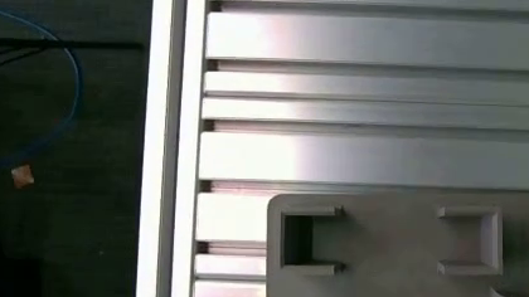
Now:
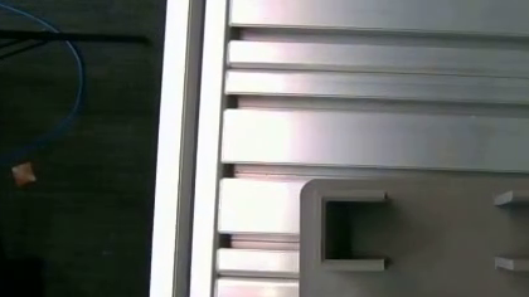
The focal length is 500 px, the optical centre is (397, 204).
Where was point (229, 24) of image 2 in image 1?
[206, 57]
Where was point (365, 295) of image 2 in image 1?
[324, 295]
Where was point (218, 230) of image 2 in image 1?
[196, 239]
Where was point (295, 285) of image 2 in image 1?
[263, 286]
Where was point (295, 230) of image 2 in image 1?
[263, 239]
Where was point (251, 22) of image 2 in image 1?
[225, 55]
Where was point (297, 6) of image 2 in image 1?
[268, 41]
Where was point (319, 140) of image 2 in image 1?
[286, 159]
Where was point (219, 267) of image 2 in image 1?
[197, 271]
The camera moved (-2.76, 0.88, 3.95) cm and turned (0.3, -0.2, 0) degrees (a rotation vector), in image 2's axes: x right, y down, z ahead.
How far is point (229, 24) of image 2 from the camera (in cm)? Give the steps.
Same point in image 1: (206, 57)
Lens distortion: small
With the camera's turn undone = (206, 57) rotated by (-0.3, 0.2, 0) degrees = (208, 60)
Parallax in y = 60 - 24 = 36 px
Pixels from centre = 60 - 204 = -144 px
Depth = (focal length * move down - pixels from centre * move ahead) / parallax = (500 * 0.88 - (-144) * 3.95) / 36 = (440 - (-568.8)) / 36 = 1008.8 / 36 = 28.0 cm
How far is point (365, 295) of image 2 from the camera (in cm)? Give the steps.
Same point in image 1: (324, 295)
Lens distortion: small
With the camera's turn undone = (324, 295) rotated by (-0.3, 0.2, 0) degrees = (326, 298)
Parallax in x = 326 - 365 = -39 px
Pixels from centre = 326 - 397 = -71 px
Depth = (focal length * move right - pixels from centre * move ahead) / parallax = (500 * (-2.76) - (-71) * 3.95) / (-39) = (-1380 - (-280.45)) / (-39) = -1099.55 / (-39) = 28.2 cm
